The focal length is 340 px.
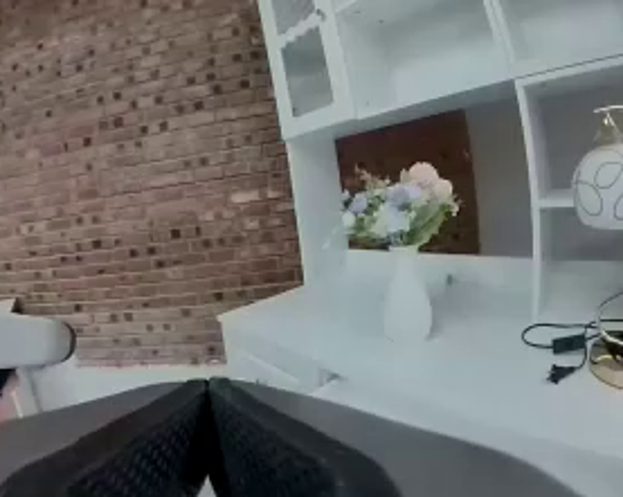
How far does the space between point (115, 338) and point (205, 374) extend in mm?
458

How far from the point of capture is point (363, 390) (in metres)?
0.690

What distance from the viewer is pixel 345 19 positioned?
0.901 m

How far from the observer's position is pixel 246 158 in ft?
4.464

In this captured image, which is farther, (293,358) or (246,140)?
(246,140)

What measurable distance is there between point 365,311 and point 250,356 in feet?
1.070

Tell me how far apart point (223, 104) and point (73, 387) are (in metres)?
1.568

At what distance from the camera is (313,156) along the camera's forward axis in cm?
121.7

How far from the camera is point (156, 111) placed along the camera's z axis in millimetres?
1266

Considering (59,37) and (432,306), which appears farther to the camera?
(59,37)

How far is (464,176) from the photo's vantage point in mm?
1517

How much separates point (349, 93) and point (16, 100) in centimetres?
154.3

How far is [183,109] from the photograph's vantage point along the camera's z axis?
128.4 cm

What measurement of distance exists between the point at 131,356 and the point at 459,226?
1614mm

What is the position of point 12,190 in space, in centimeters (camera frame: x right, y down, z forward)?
(-141.0, -26.1, 119.7)

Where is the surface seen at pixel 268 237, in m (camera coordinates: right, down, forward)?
(-0.176, -0.046, 1.427)

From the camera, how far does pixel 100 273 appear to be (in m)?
1.337

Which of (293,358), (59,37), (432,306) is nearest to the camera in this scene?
(293,358)

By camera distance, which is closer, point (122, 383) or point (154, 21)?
point (154, 21)

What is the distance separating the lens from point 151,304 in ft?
4.587

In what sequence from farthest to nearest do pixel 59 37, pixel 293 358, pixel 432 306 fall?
1. pixel 59 37
2. pixel 432 306
3. pixel 293 358

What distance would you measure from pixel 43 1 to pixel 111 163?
97.5 cm

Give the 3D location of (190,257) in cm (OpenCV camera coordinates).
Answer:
(-51.2, 4.5, 139.0)
